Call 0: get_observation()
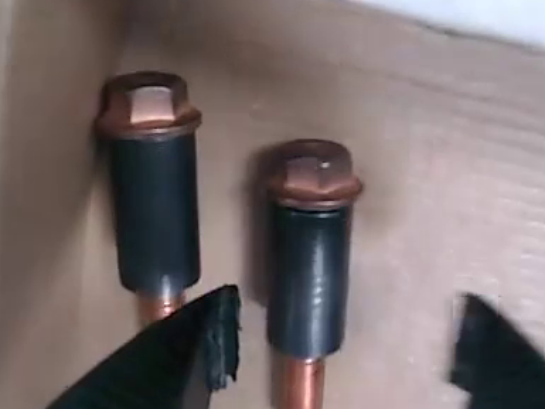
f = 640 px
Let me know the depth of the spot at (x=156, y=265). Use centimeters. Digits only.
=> 13.7
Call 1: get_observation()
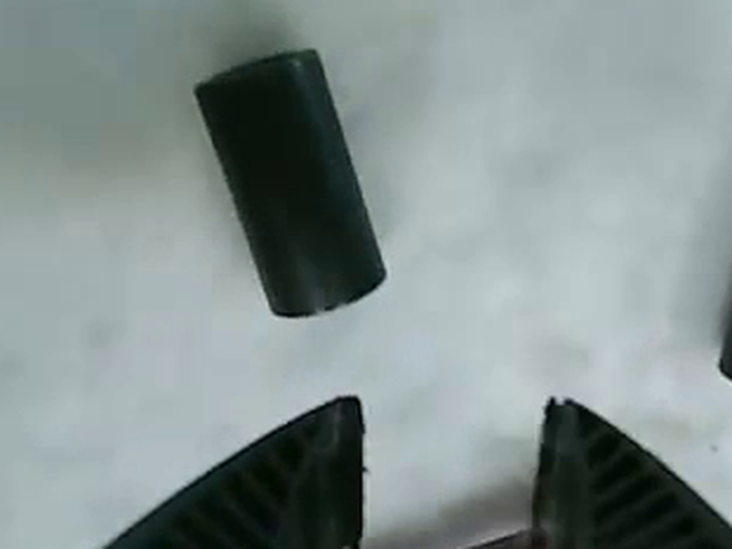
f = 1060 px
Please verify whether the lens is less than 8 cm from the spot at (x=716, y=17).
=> no
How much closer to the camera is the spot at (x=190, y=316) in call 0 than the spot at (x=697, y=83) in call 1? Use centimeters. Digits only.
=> 4.4
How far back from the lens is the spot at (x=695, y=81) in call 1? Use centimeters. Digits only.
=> 16.1
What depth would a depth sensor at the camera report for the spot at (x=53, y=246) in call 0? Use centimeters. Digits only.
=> 13.2
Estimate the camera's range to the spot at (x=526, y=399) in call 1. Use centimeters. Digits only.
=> 17.4
